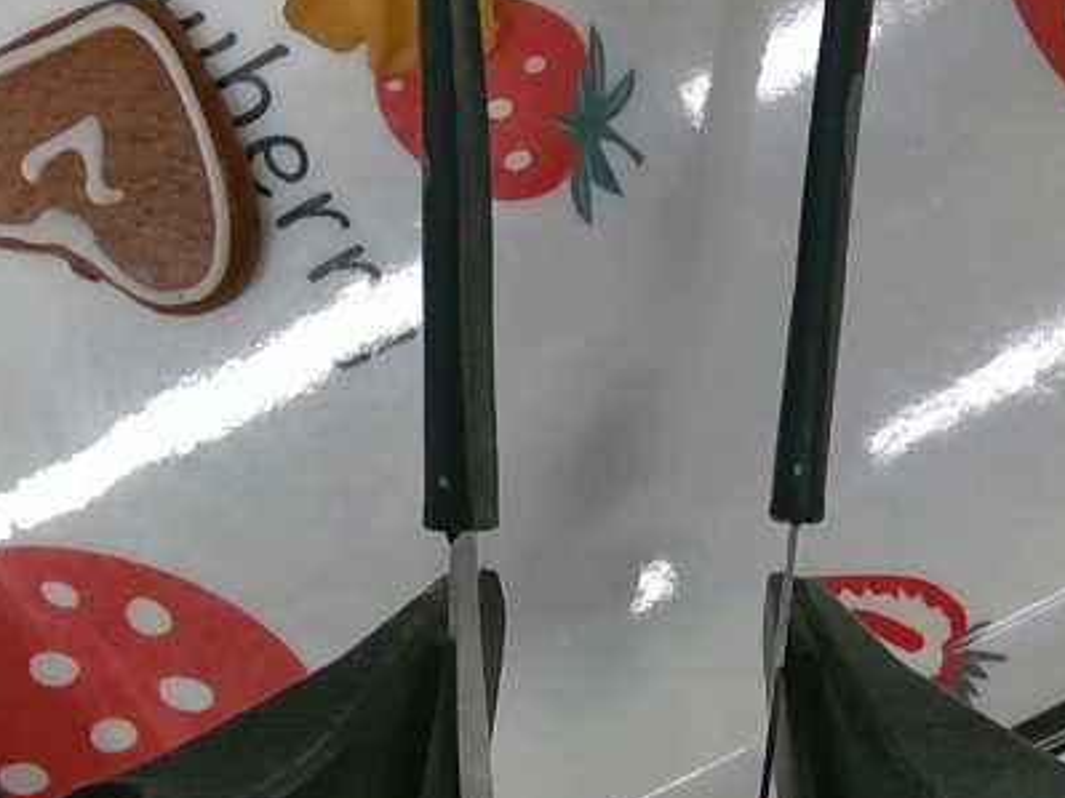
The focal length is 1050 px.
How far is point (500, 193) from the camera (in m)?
0.176
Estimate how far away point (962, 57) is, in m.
0.176
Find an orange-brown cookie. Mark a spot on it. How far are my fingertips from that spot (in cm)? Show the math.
Where the fingertips would meet: pixel (631, 599), depth: about 14.9 cm
Orange-brown cookie: pixel (86, 148), depth: about 16.2 cm
Ahead = object depth - fingertip depth = 16.2 - 14.9 = 1.3 cm
Right of the fingertips: about -8.6 cm
Down from the fingertips: about -6.9 cm
Straight-line distance = sqrt(ahead^2 + right^2 + down^2) = sqrt(1.3^2 + (-8.6)^2 + (-6.9)^2) = 11.1 cm
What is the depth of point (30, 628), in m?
0.188
